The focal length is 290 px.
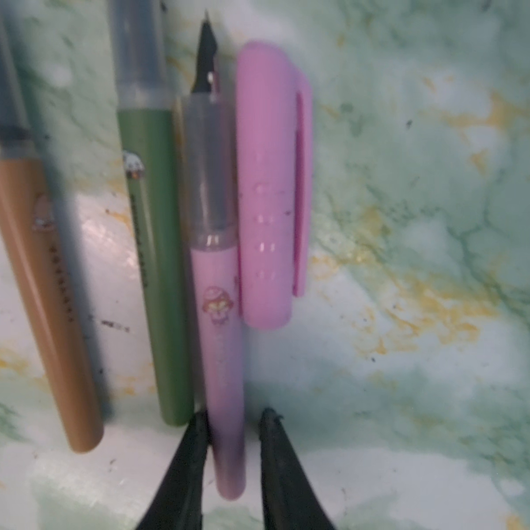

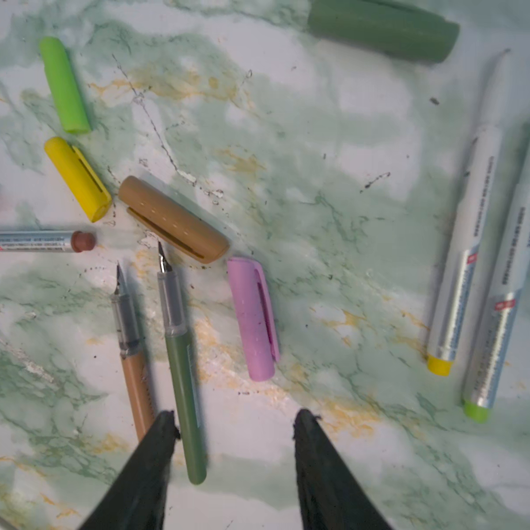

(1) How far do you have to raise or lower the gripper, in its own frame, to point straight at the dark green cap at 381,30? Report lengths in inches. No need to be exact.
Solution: up by 4 inches
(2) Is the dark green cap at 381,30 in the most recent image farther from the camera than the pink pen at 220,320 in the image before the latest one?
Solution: yes
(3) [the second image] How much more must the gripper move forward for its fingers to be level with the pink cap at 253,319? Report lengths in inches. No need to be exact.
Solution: 2 inches
